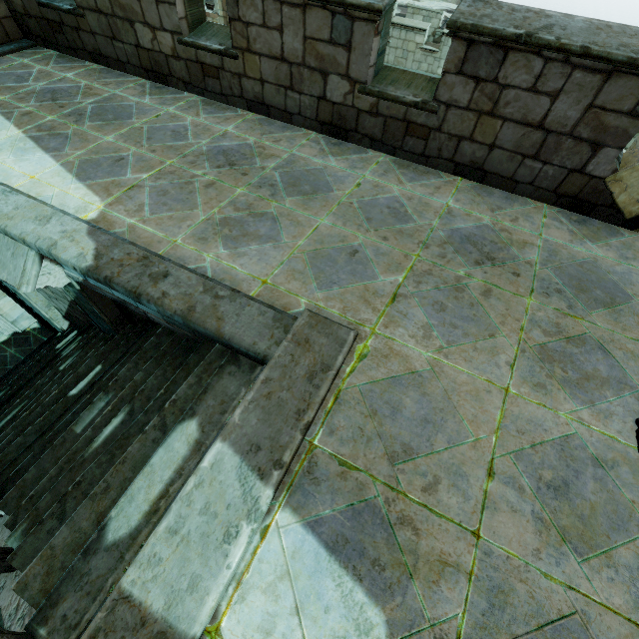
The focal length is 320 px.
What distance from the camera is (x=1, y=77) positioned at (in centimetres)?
572

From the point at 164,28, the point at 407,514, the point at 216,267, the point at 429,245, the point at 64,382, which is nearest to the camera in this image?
the point at 407,514

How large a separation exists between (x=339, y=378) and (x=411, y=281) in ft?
4.72

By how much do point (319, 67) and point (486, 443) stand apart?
16.9ft

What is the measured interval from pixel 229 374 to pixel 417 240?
8.80 ft

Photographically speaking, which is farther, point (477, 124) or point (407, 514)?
point (477, 124)

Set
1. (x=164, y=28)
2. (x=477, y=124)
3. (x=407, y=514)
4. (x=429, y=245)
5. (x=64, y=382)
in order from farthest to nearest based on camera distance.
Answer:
(x=164, y=28), (x=64, y=382), (x=477, y=124), (x=429, y=245), (x=407, y=514)

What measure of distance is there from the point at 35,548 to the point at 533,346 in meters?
4.55

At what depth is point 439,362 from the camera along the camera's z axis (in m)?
2.93

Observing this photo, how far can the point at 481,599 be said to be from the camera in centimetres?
200

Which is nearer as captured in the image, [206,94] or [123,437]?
[123,437]

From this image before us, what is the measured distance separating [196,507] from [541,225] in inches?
194

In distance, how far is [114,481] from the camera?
252 centimetres

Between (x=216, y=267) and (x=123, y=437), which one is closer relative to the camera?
(x=123, y=437)

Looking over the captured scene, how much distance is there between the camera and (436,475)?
7.84ft

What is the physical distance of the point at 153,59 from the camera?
5633 millimetres

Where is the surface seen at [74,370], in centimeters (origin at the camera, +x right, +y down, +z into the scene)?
(-396, 83, 517)

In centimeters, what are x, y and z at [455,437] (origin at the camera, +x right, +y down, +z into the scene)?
(109, 95, 255)

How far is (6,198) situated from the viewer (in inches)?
148

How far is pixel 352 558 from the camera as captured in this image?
208cm

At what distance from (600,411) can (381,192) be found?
11.2 feet

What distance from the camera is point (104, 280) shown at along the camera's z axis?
10.4ft

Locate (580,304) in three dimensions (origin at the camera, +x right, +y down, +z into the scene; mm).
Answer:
(2814, -167, 3443)
